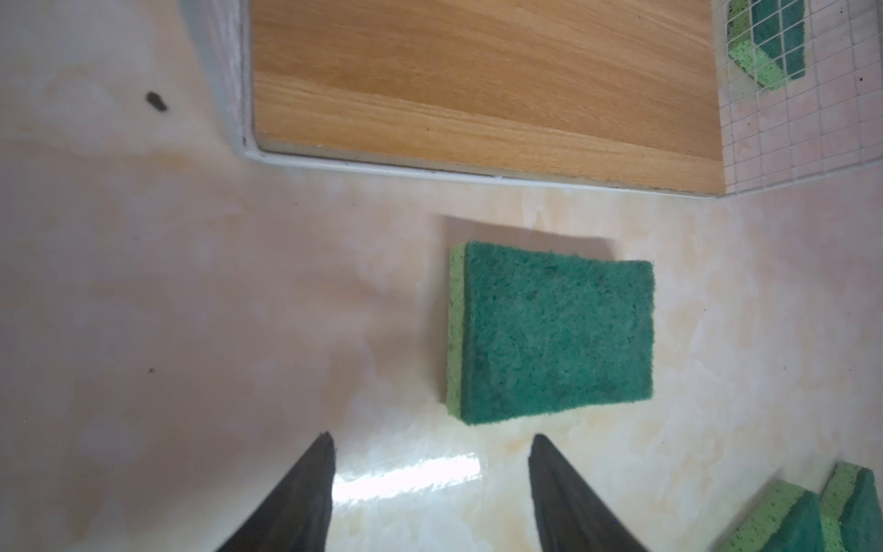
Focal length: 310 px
Q: what's the in-plane offset to the green sponge at (555, 334) from the tool tip's line
A: right by 0.056 m, then up by 0.002 m
Q: Is the gripper going to be short of the green sponge at (555, 334) even after moving 0.08 m in the direction it points?
A: no
